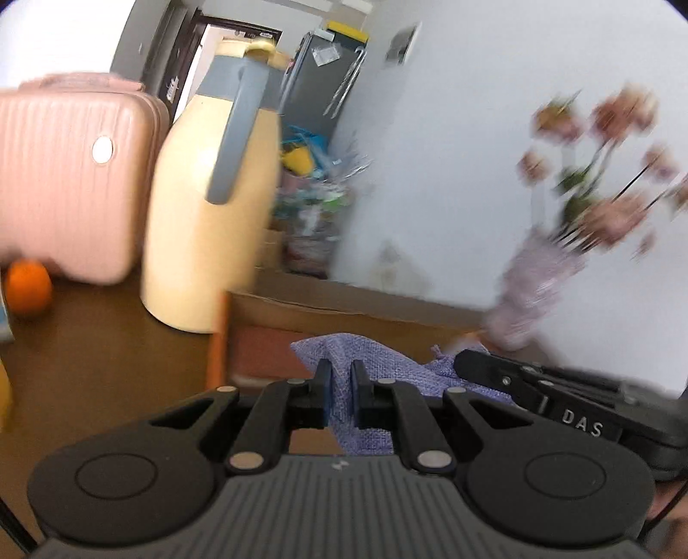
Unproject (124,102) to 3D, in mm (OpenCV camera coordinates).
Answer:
(-219, -187, 226)

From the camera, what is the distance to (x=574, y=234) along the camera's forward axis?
45.7cm

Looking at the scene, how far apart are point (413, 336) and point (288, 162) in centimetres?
236.3

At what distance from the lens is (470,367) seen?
18.5 cm

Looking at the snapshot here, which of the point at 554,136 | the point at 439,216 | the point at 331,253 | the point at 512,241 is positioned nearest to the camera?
the point at 554,136

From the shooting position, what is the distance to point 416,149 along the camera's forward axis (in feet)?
4.75

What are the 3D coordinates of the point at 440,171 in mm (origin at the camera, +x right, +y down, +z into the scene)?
(414, -493, 1255)

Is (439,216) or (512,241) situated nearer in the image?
(512,241)

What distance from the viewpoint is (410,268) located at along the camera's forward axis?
4.448 feet

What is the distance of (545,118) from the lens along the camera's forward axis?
287 mm

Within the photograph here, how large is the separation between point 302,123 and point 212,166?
107.17 inches

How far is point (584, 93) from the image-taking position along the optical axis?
0.60m

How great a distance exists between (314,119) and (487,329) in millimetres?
2594

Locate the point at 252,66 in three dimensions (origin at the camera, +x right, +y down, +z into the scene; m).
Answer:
(-0.073, -0.180, 0.208)

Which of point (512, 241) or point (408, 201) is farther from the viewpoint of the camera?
point (408, 201)

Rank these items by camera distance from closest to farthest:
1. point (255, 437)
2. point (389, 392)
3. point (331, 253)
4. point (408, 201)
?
point (255, 437) → point (389, 392) → point (408, 201) → point (331, 253)

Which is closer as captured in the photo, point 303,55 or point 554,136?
point 554,136

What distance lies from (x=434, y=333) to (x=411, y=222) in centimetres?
106.4

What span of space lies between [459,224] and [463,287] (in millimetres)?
243

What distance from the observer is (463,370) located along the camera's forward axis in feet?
0.62

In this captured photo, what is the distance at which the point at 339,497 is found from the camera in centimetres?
5.0

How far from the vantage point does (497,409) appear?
8.0 cm

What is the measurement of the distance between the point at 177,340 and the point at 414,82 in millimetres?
1814
